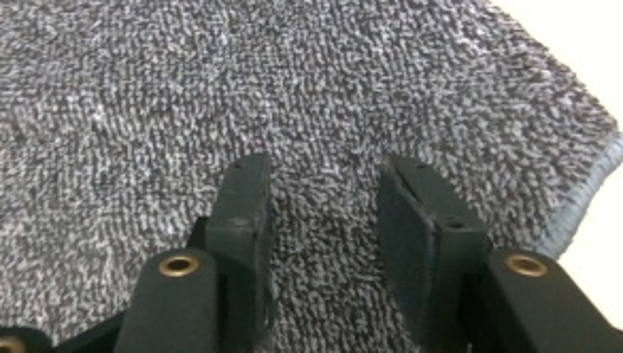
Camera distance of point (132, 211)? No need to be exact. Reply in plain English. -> It's 4 inches away.
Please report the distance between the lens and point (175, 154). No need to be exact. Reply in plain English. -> Approximately 4 inches.
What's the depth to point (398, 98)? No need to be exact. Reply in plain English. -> Roughly 4 inches.
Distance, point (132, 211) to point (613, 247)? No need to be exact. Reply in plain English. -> About 4 inches apart.
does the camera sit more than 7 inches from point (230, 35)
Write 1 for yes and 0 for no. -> 0
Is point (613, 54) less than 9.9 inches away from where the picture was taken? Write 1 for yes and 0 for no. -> 1
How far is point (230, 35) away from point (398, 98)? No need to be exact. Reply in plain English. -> Close to 2 inches.
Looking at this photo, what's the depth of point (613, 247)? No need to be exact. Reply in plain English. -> Maybe 4 inches.
